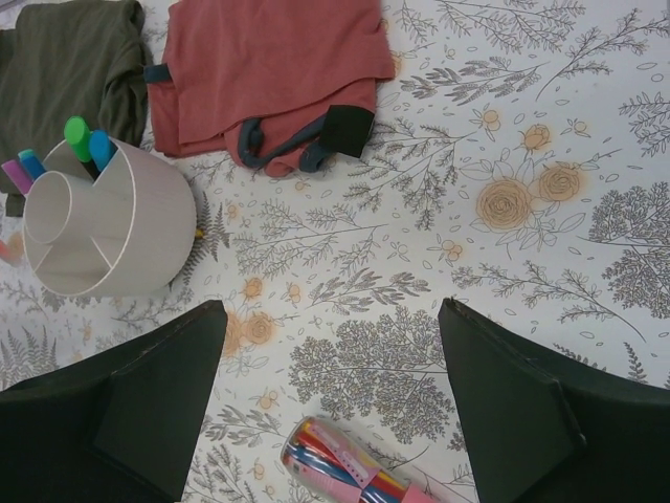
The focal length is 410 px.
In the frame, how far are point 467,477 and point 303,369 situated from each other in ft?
0.509

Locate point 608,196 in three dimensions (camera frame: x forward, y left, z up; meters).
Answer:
(0.286, -0.192, 0.042)

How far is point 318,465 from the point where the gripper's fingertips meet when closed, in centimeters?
20.7

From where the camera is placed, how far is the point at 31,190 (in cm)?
35.1

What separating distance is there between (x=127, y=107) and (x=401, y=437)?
0.441m

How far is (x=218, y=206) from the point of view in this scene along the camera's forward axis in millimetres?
420

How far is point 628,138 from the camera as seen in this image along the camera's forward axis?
285mm

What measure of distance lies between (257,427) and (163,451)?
0.304 meters

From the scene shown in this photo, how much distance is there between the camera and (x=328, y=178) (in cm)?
37.4

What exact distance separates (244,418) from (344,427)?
10.1 cm

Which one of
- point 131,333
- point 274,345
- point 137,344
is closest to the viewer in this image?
point 137,344

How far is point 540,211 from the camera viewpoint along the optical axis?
0.303 m

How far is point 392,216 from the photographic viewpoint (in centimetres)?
34.7

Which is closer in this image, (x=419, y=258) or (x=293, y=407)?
(x=419, y=258)

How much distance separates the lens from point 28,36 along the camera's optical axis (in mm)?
528

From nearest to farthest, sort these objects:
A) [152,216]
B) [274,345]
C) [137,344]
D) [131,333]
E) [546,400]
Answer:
1. [546,400]
2. [137,344]
3. [152,216]
4. [274,345]
5. [131,333]

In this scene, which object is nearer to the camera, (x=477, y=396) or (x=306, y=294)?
(x=477, y=396)

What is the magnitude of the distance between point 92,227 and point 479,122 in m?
0.333

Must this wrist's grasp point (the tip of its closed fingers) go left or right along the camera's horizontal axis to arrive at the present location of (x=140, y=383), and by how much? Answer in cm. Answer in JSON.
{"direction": "left", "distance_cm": 3.9}

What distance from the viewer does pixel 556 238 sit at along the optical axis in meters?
0.297

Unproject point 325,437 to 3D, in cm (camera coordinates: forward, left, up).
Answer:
(31.5, 0.8, -13.9)

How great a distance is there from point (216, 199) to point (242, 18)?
17.5 centimetres

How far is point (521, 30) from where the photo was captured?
1.051 feet

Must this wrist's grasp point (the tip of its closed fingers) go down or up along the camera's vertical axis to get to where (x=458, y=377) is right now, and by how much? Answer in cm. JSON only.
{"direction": "down", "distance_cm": 1.9}

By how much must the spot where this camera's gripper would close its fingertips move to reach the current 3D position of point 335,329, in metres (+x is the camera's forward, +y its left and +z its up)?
(0.208, -0.001, -0.044)

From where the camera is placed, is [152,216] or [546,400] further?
[152,216]

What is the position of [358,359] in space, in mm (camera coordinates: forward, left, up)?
(346, -19, -87)
